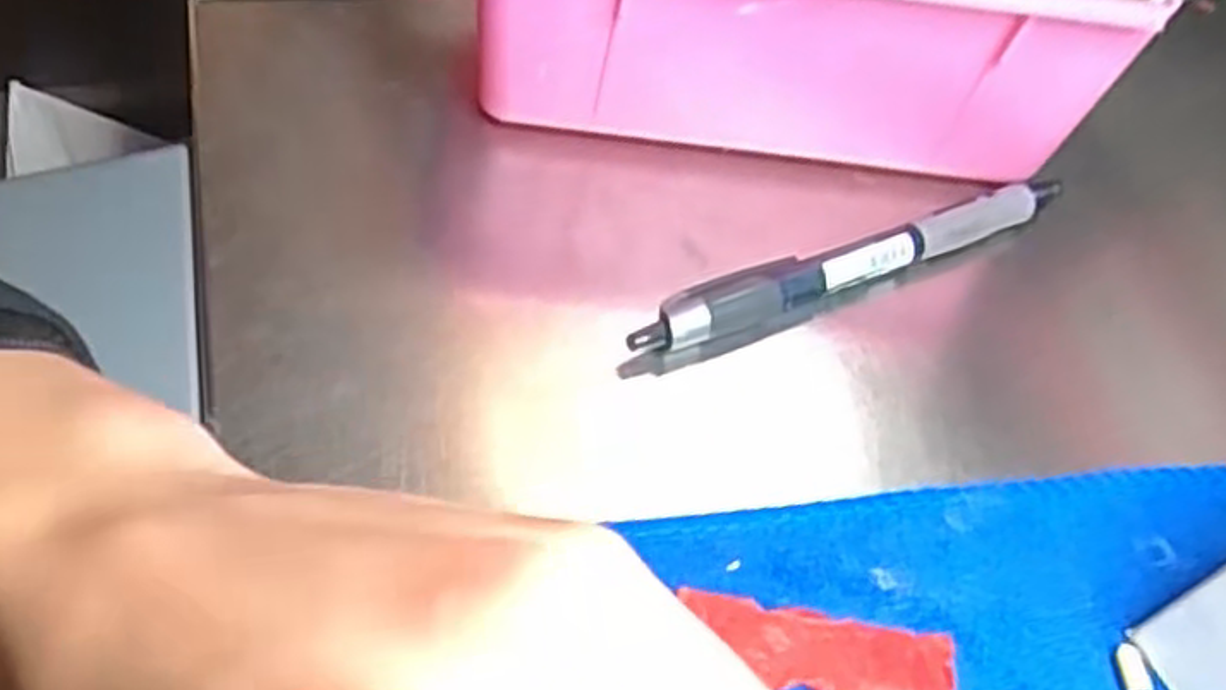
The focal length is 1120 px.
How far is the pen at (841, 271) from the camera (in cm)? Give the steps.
Edge pixels: (625, 350), (1060, 186)
True span parallel to the image plane ≈ 12.0 cm
Span in the image = √((1060 − 625)² + (350 − 186)²) = 465 px
Distance from the camera = focal length × true span / span in the image = 1120 × 12.0 / 465 = 28.9 cm
